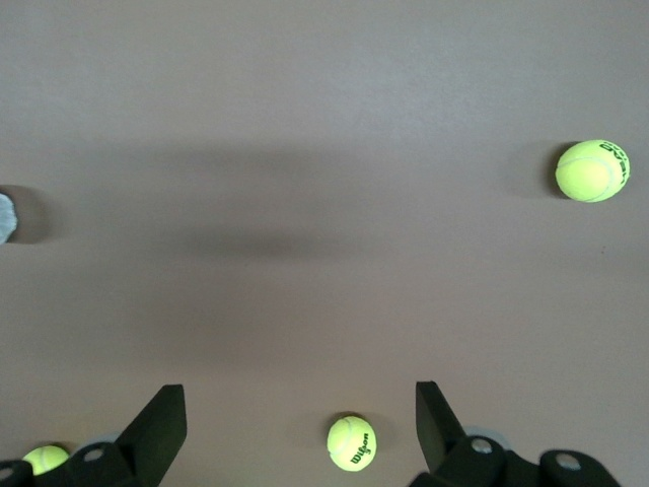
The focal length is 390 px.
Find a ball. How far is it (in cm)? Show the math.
Position in the image: (593, 169)
Edges: (592, 140), (592, 202)
Size in pixels = 202 − 140 = 62 px
Physical size ≈ 6.4 cm
Distance = focal length × physical size / size in pixels = 390 × 6.4 / 62 = 40.3 cm
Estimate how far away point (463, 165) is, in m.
0.455
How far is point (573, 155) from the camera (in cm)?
40.9
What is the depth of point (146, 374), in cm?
56.3
